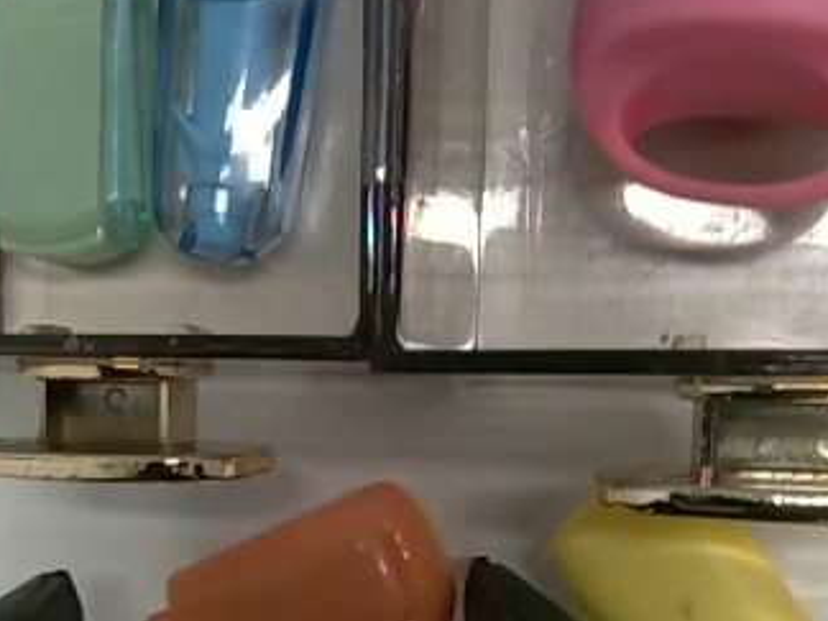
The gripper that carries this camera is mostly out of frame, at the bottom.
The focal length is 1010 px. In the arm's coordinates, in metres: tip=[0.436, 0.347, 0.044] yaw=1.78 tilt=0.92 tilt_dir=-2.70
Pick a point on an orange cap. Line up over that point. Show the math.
Orange cap: pixel (338, 586)
Going straight down, the gripper lands at: (271, 595)
Error right in the image ≈ 0.010 m
Error up in the image ≈ 0.001 m
Image right, in the arm's axes = (cos(yaw), sin(yaw)) = (cos(1.78), sin(1.78)) = (-0.208, 0.978)
Image up, in the arm's axes = (-sin(yaw), cos(yaw)) = (-0.978, -0.208)
Move = error right * image right + error up * image up = 0.010 * (-0.208, 0.978) + 0.001 * (-0.978, -0.208) = (-0.003, 0.010) m
Target = tip + move = (0.436, 0.347) + (-0.003, 0.010) = (0.433, 0.357) m
Distance to move = sqrt((-0.003)^2 + 0.010^2) = 0.010 m
Lined up before moving (within 0.02 m)? 0.010 < 0.02, so yes
